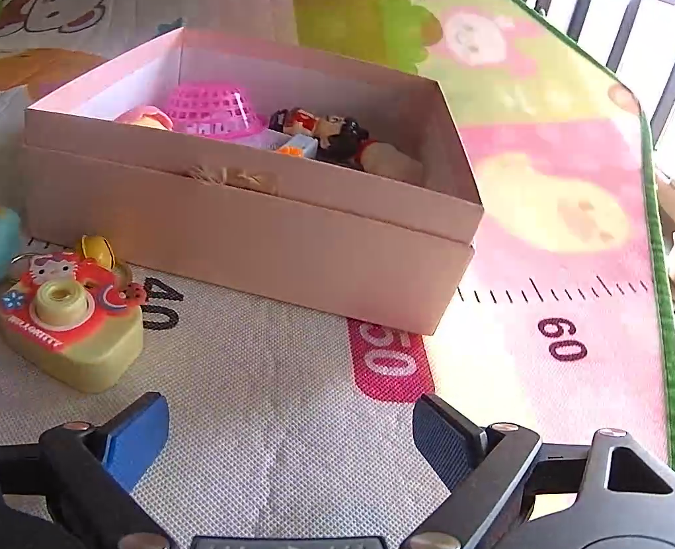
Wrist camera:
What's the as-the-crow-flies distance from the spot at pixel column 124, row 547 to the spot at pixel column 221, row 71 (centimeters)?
~34.7 centimeters
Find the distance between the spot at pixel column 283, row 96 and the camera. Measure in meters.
~0.345 meters
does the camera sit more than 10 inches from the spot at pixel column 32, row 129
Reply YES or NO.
NO
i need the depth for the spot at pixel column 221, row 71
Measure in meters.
~0.339 meters
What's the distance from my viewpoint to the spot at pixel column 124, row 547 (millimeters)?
~52 millimeters
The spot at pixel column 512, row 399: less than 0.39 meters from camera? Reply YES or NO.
YES
